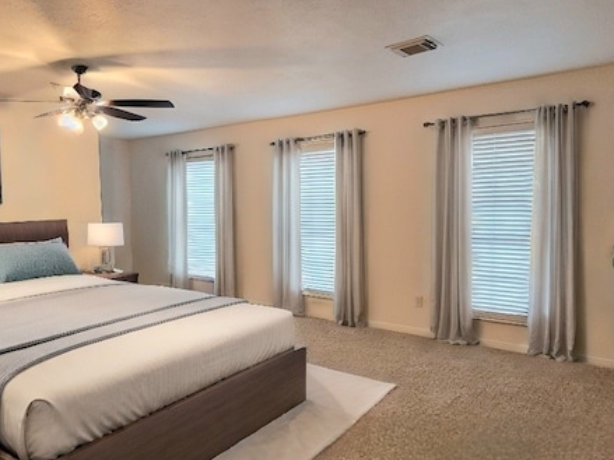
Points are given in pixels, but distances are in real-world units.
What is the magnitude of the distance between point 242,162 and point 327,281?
1.87 meters

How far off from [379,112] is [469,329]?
2285 mm

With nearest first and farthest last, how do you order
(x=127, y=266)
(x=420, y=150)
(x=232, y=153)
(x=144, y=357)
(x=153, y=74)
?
(x=144, y=357) → (x=153, y=74) → (x=420, y=150) → (x=232, y=153) → (x=127, y=266)

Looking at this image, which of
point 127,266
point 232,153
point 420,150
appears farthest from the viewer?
point 127,266

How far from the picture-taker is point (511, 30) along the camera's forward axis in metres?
2.79

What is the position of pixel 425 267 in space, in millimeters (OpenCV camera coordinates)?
(1164, 372, 4495)

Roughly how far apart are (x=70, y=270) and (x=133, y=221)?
295 centimetres

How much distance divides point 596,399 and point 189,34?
11.5ft

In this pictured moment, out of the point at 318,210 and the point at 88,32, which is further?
the point at 318,210

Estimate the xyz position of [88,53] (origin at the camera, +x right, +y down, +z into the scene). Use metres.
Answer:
(-1.47, -1.19, 3.09)

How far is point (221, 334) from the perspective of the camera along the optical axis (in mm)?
2508

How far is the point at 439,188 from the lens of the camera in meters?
4.30

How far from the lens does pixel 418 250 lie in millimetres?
4517

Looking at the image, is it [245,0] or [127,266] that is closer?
[245,0]

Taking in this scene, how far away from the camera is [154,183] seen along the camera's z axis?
265 inches

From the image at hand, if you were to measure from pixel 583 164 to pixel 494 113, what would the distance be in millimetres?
832

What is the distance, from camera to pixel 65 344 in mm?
2207

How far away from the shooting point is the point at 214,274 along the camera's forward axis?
6.14m

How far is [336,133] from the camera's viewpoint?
488 cm

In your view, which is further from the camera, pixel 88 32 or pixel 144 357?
pixel 88 32

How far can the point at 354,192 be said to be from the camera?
15.6 ft

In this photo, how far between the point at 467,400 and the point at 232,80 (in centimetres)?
302

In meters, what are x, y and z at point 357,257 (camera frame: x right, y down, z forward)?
(0.52, 0.29, 4.78)
